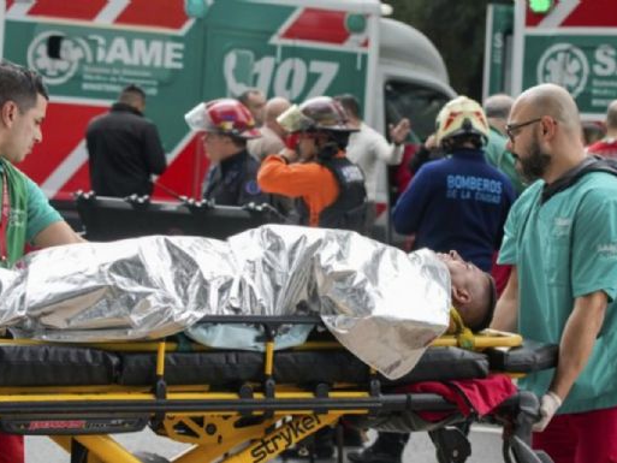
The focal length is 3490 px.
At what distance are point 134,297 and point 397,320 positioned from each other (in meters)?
0.79

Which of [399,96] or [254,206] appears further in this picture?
[399,96]

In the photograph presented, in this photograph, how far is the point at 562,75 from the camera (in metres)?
24.6

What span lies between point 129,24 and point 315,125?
7.55 meters

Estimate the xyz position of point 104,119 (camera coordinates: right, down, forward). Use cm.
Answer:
(-141, -77, 2405)

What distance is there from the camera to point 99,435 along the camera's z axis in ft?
29.8

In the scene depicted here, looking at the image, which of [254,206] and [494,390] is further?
[254,206]

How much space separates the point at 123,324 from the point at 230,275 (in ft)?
2.09

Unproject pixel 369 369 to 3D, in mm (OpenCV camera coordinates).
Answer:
(168, 380, 9569)

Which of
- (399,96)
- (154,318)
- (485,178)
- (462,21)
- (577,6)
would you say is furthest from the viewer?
(462,21)

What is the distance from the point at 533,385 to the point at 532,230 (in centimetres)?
53

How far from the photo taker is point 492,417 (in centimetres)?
1017

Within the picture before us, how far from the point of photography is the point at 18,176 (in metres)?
11.2

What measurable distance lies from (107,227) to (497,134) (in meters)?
3.12

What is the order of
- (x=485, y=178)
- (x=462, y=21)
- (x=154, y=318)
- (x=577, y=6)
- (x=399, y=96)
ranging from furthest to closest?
(x=462, y=21), (x=399, y=96), (x=577, y=6), (x=485, y=178), (x=154, y=318)

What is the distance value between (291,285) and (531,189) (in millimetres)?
1897

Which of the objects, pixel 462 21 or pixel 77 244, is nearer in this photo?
pixel 77 244

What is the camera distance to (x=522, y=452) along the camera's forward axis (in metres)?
9.90

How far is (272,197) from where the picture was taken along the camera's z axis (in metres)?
20.8

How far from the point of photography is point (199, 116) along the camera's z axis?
1943 centimetres

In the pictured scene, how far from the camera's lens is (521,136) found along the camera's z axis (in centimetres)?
1087

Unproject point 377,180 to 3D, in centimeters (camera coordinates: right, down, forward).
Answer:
(52, -38, 2642)

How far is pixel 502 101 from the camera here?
2007 centimetres
